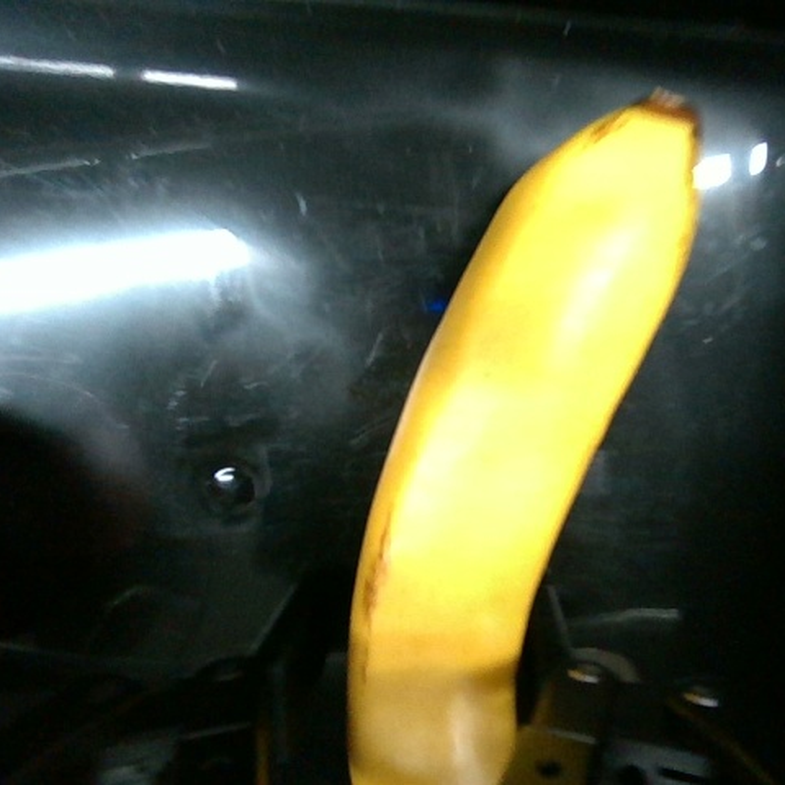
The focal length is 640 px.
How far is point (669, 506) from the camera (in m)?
0.150
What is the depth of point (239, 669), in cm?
11.5
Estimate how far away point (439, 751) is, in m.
0.126
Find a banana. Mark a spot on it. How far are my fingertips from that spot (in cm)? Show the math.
Where the fingertips would meet: at (421, 639), depth ≈ 16.4 cm
Banana: at (504, 475), depth ≈ 11.5 cm
Forward = object depth - fingertip depth = 11.5 - 16.4 = -4.9 cm
Right of the fingertips ≈ 1.8 cm
Down from the fingertips ≈ -4.9 cm
Distance = sqrt(forward^2 + right^2 + down^2) = sqrt((-4.9)^2 + 1.8^2 + (-4.9)^2) = 7.2 cm
